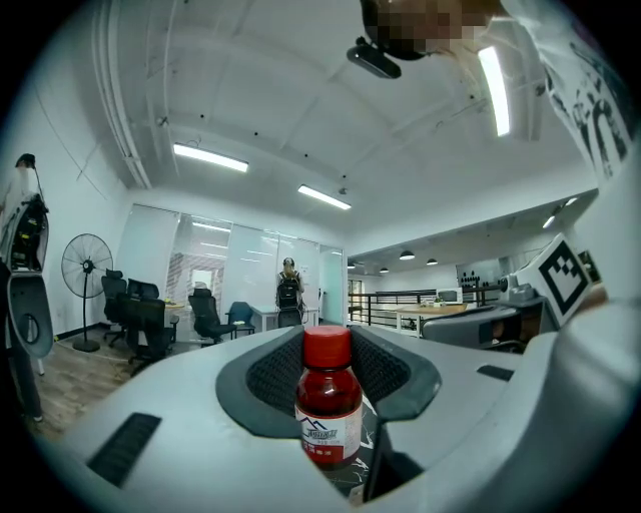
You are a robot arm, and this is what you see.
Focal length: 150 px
**Question:** Work out how far the surface at (371,196) is from the camera's viewpoint.
**Answer:** 4.05 meters

**Question:** Please tell me the depth of the surface at (341,232) as seen from the camera.
**Answer:** 4.68 meters

**Question:** From this vantage point, how far off is the surface at (200,151)?
**Answer:** 1.55 meters

**Question:** I want to know how far the surface at (341,232) is from the surface at (425,211).
**Answer:** 2.48 meters

**Question:** Compared to the surface at (229,288), how much farther from the lens is the surface at (240,202)?
**Answer:** 0.40 meters

**Question:** Straight-line distance, the surface at (371,196) to the surface at (240,202)?
**Answer:** 3.39 meters

**Question:** How far apart, point to point, are the surface at (229,288) and the surface at (239,216)?
**Answer:** 1.51 meters

